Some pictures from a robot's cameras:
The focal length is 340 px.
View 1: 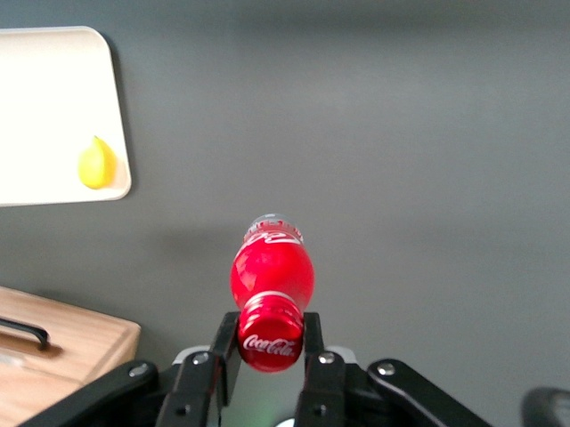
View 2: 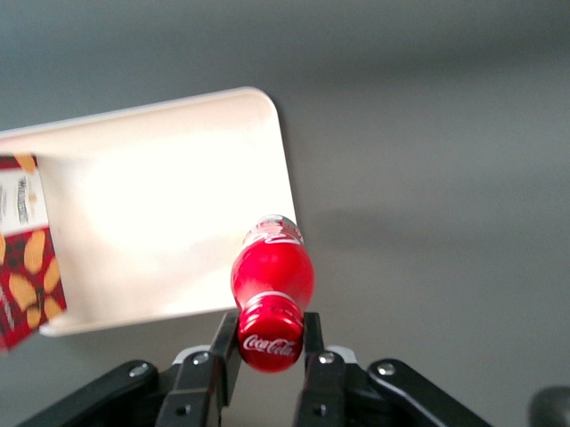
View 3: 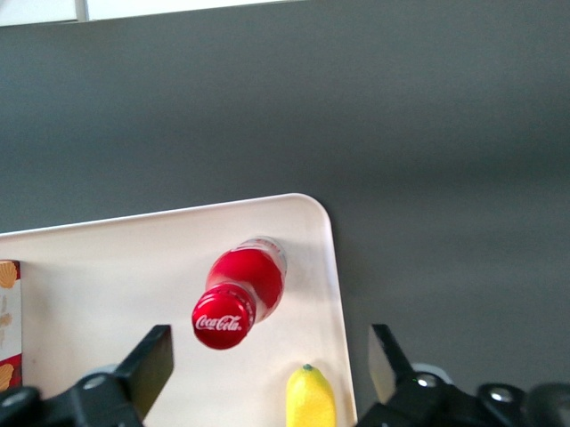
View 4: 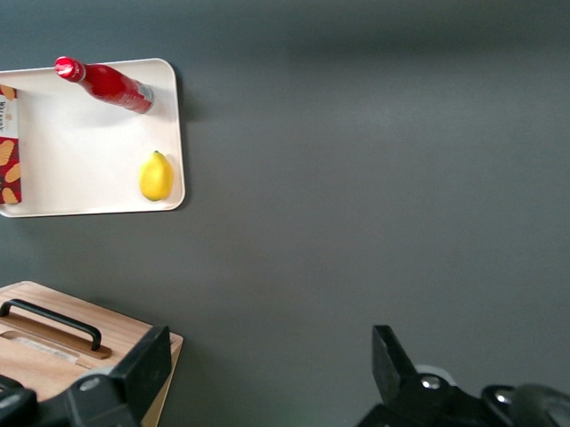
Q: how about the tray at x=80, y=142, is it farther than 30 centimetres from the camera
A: yes
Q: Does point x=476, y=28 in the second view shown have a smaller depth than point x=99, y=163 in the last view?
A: yes
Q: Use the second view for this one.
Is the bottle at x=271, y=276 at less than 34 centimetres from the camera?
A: yes
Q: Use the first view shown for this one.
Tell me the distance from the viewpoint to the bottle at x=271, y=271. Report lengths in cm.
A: ~16.6 centimetres
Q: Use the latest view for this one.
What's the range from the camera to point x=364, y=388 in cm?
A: ~63.5 centimetres
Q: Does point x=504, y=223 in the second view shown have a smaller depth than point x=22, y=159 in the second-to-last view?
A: no
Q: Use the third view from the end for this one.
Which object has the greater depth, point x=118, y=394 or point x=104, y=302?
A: point x=104, y=302
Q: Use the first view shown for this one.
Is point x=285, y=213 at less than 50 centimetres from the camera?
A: no
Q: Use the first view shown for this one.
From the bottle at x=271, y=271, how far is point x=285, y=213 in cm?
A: ~43.7 centimetres
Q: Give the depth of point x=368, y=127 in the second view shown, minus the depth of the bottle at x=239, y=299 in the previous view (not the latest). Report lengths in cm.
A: 26.6 centimetres
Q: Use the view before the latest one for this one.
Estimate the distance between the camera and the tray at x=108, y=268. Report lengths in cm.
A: ~33.7 centimetres
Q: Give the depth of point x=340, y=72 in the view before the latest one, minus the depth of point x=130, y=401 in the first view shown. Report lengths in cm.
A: 24.5 centimetres
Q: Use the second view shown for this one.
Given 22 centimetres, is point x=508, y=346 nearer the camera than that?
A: no
